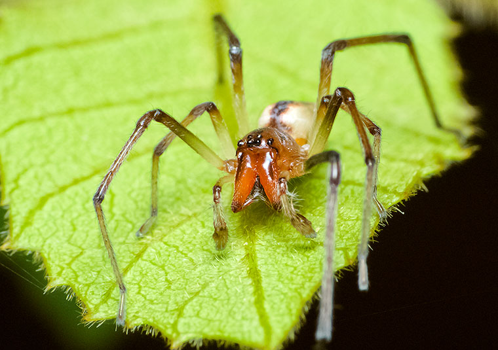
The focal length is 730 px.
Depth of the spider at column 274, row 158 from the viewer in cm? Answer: 3
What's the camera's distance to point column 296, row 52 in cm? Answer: 4
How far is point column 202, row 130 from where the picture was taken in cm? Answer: 4
